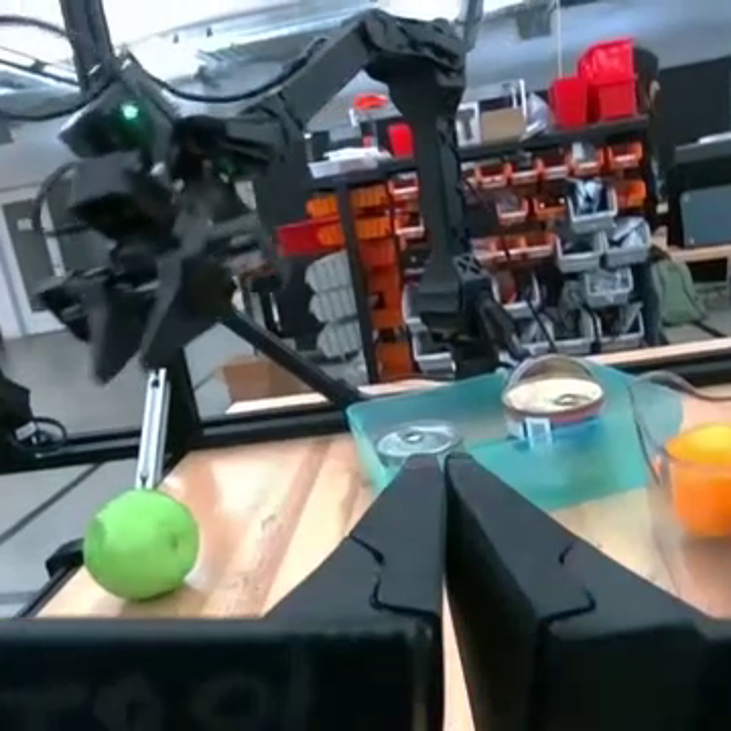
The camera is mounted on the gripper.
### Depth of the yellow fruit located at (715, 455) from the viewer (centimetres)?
40.9 centimeters

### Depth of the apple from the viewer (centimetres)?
46.6 centimeters

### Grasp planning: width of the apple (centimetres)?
7.6 centimeters

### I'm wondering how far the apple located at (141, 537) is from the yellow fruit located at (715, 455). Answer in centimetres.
38.6 centimeters

